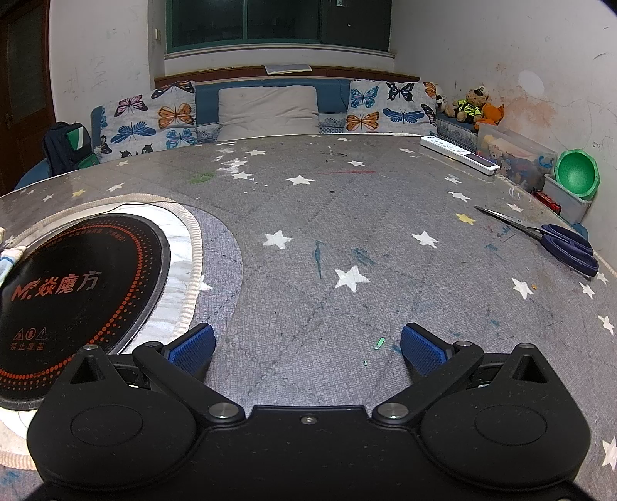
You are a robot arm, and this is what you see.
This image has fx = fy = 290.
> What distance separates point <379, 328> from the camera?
162 mm
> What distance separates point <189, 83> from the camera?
1332 mm
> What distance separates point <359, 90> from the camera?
1628 mm
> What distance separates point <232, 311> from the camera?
170 mm
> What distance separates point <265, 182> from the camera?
316 mm
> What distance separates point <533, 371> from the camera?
65 mm
